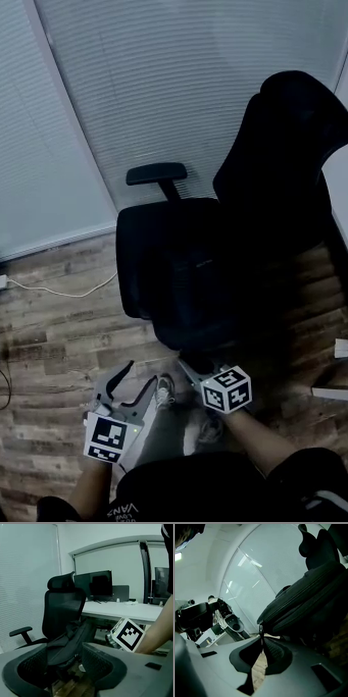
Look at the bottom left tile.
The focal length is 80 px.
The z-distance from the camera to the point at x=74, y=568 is 168.3 cm.
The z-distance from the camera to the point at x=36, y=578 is 88.4 cm.
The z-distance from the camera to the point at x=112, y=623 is 210.6 cm.
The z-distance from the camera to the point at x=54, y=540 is 104.8 cm.
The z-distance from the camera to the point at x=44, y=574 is 99.2 cm.
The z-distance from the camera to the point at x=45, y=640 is 79.9 cm.
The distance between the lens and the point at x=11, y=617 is 62.6 cm.
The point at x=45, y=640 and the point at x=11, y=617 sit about 49.5 cm from each other.
